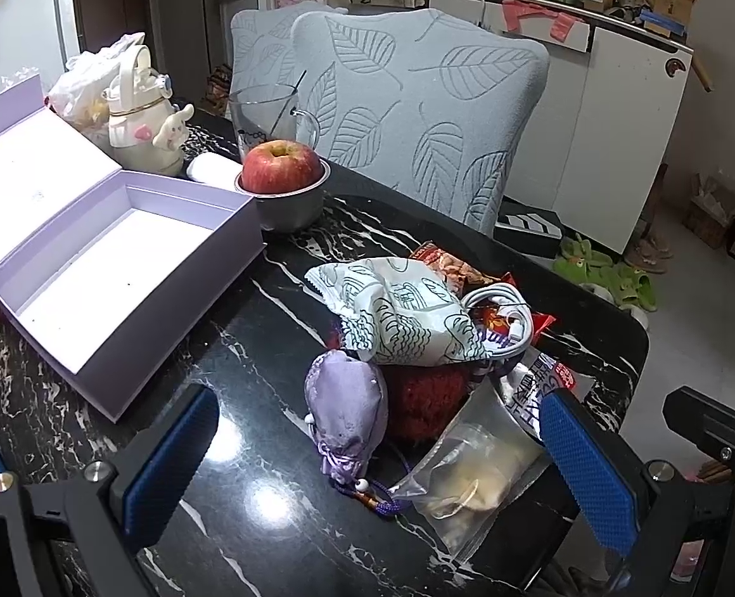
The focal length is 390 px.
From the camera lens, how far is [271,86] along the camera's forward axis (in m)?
0.44

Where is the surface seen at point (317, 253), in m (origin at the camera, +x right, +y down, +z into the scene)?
(-0.048, -0.043, 0.368)

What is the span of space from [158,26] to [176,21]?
0.37 metres

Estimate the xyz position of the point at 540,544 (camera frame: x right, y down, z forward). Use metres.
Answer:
(0.101, 0.149, 0.182)

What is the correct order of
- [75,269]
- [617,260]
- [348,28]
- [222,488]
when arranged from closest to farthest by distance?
[222,488] < [75,269] < [348,28] < [617,260]

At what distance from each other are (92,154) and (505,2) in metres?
1.45

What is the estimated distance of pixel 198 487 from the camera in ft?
0.68

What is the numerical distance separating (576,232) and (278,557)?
1.72 metres

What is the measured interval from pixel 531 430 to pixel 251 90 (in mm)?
483

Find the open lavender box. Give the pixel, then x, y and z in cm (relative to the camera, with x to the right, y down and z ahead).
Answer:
[124,277], at (-24.1, -1.7, 33.1)

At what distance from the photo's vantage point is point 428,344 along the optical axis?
0.20 m

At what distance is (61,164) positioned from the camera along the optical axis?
347 millimetres

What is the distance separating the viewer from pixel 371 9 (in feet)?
6.34

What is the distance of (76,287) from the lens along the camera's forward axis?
32.0 cm

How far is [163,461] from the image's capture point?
0.08 m

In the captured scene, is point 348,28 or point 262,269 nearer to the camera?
point 262,269

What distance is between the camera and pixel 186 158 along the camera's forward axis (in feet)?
1.73

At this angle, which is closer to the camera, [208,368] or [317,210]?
[208,368]
